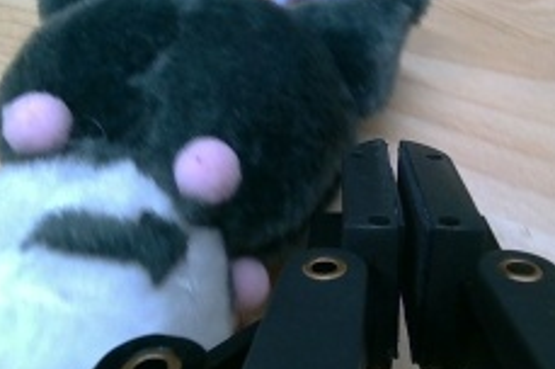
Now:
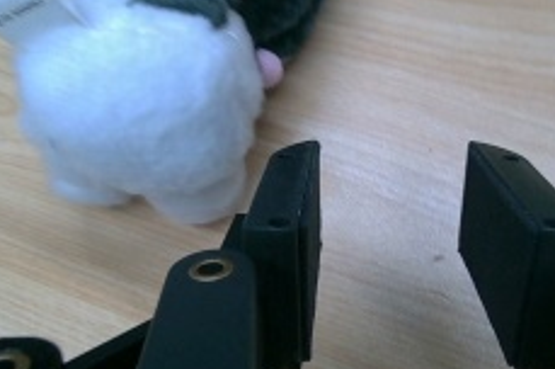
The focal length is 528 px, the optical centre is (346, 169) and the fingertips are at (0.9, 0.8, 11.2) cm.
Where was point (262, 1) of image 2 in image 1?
[252, 205]
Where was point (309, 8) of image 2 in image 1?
[320, 200]
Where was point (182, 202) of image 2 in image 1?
out of view
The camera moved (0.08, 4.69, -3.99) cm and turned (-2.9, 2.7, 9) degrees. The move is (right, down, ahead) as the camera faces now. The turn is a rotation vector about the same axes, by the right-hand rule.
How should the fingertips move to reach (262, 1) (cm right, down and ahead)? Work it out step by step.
Same point in image 1: (252, 205)
Lens distortion: small
With the camera's turn undone = (252, 205) rotated by (2.9, -2.7, -9) degrees = (231, 195)
Shift in y = 195 − 1 = 194 px
Pixels from centre = 195 − 169 = 26 px
Depth = (focal length × move down − pixels from centre × move ahead) / shift = (528 × 4.69 − 26 × (-3.99)) / 194 = (2476.32 − (-103.74)) / 194 = 2580.06 / 194 = 13.3 cm
Right of the camera = (x − centre x) × depth / focal length = (262 − 346) × 13.3 / 528 = -2.1 cm
Down from the camera = (y − centre y) × depth / focal length = (1 − 169) × 13.3 / 528 = -4.2 cm
Offset = (right, down, depth) − fingertips = (-2.1, -4.2, 13.3) − (0.9, 0.8, 11.2) = (-3.0, -5.0, 2.1) cm
Is that point where the fingertips would close? no
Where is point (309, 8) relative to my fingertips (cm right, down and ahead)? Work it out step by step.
Same point in image 1: (320, 200)
Lens distortion: small
With the camera's turn undone = (320, 200) rotated by (2.9, -2.7, -9) degrees = (298, 179)
Shift in y = 179 − 8 = 171 px
Pixels from centre = 179 − 169 = 10 px
Depth = (focal length × move down − pixels from centre × move ahead) / shift = (528 × 4.69 − 10 × (-3.99)) / 171 = (2476.32 − (-39.9)) / 171 = 2516.22 / 171 = 14.7 cm
Right of the camera = (x − centre x) × depth / focal length = (309 − 346) × 14.7 / 528 = -1.0 cm
Down from the camera = (y − centre y) × depth / focal length = (8 − 169) × 14.7 / 528 = -4.5 cm
Offset = (right, down, depth) − fingertips = (-1.0, -4.5, 14.7) − (0.9, 0.8, 11.2) = (-1.9, -5.3, 3.5) cm
Is that point where the fingertips would close? no
